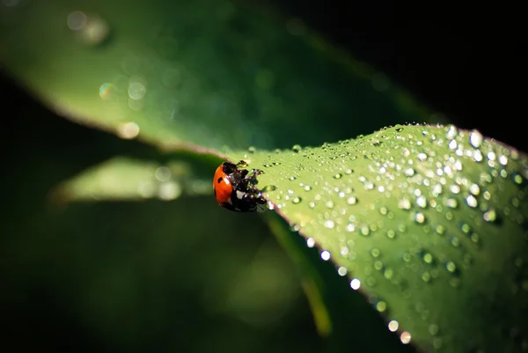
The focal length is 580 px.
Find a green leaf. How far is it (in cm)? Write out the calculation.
Pixel: (135, 181)
Endpoints: (54, 190), (209, 176)
Span in pixels = √((209 − 54)² + (190 − 176)²) = 156 px
Actual span ≈ 2.2 cm
Depth = focal length × actual span / span in pixels = 580 × 2.2 / 156 = 8.2 cm
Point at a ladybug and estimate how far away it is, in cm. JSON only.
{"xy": [237, 187], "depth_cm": 6.6}
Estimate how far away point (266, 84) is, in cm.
8.0
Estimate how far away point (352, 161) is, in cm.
5.5
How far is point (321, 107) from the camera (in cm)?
8.0
